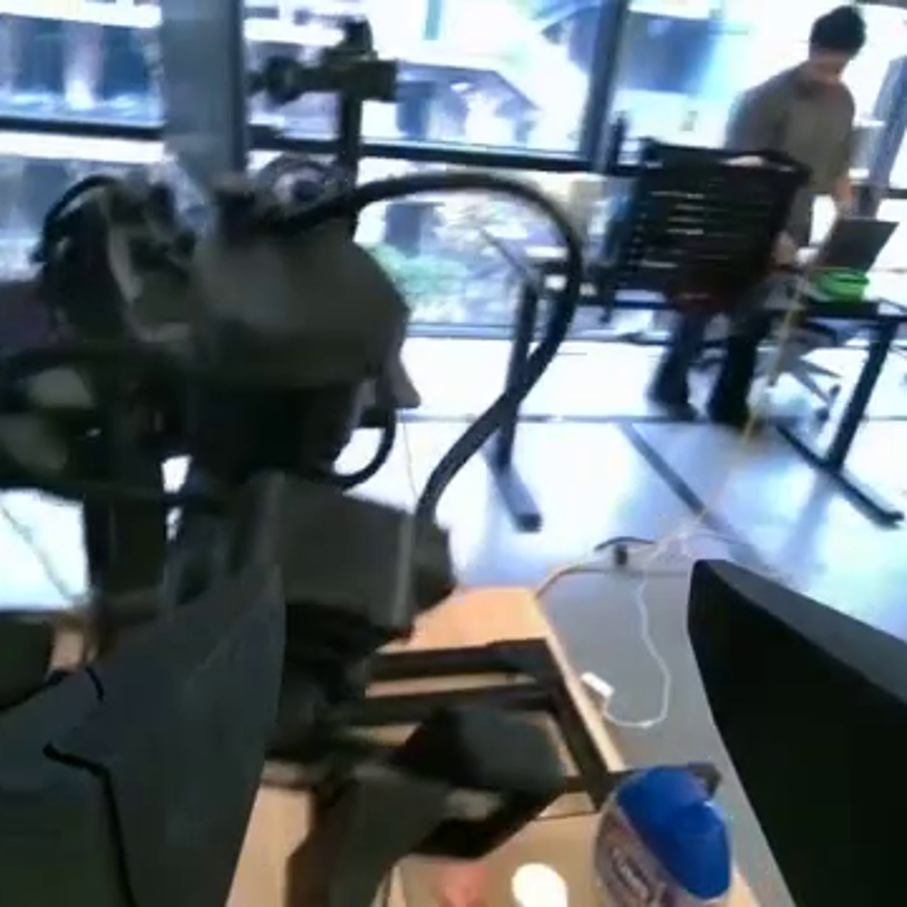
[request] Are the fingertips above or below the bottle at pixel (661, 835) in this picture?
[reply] Above
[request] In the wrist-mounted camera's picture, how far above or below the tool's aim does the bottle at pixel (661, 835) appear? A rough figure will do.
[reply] Down: 26 cm
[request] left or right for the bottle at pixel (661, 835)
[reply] Right
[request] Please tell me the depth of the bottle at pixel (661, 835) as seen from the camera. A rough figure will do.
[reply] ~39 cm
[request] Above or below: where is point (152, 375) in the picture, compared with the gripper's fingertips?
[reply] Above
